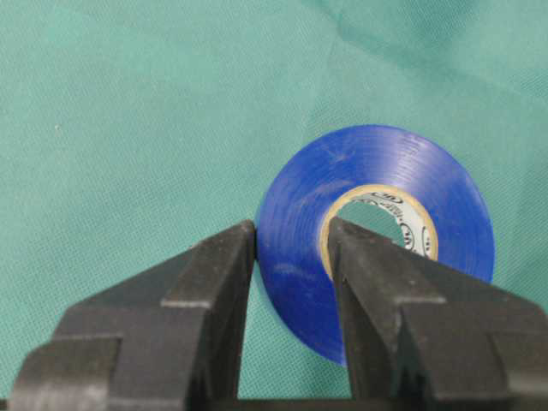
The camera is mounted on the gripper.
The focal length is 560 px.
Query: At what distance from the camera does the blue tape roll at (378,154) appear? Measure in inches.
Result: 6.7 inches
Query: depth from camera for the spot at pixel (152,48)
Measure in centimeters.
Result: 23.3 centimeters
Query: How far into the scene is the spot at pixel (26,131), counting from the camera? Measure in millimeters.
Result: 217 millimeters
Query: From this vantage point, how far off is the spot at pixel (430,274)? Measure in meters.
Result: 0.099 meters
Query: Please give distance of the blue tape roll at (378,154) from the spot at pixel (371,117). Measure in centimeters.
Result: 8.1 centimeters
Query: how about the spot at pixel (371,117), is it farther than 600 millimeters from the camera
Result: no
